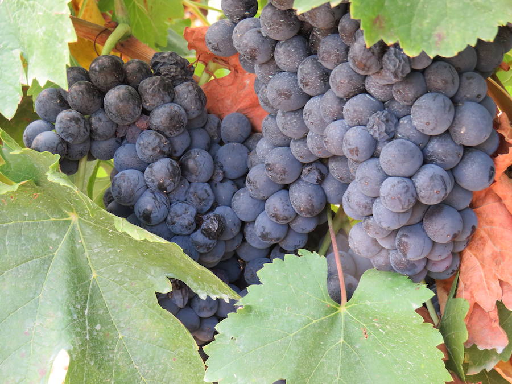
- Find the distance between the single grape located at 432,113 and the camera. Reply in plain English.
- About 25.0 cm.
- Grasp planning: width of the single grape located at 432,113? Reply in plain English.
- Probably around 1.4 cm.
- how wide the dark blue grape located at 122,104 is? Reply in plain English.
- Probably around 1.4 cm.
